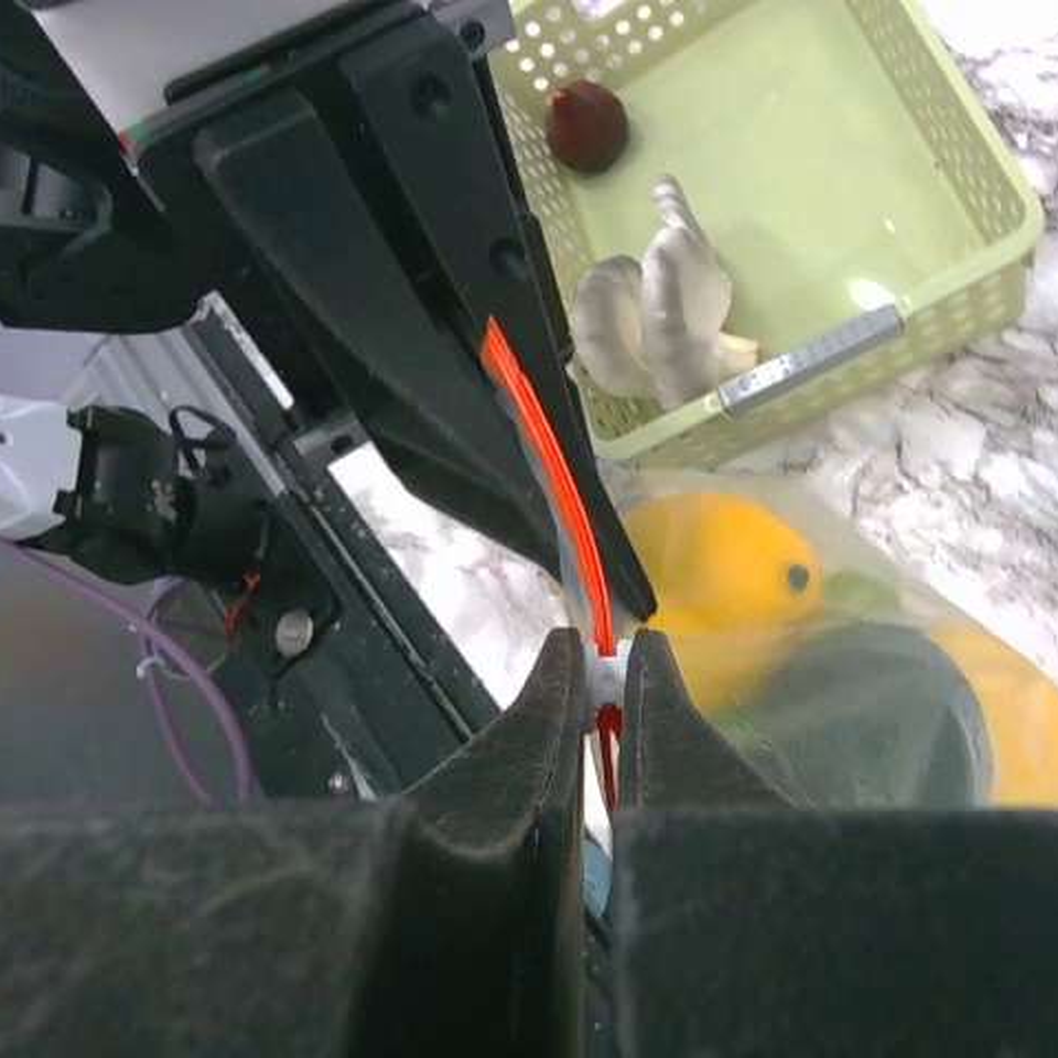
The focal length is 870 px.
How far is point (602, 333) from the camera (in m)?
0.397
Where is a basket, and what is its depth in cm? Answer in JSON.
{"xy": [871, 214], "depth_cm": 44.9}
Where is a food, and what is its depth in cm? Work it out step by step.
Location: (587, 126)
Endpoints: (547, 127), (627, 127)
Span in pixels = 627 - 547 = 80 px
True span ~ 4.7 cm
Distance from the camera = focal length * true span / span in pixels = 870 * 4.7 / 80 = 51.1 cm
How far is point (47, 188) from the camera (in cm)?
22.6
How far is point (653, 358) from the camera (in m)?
0.361
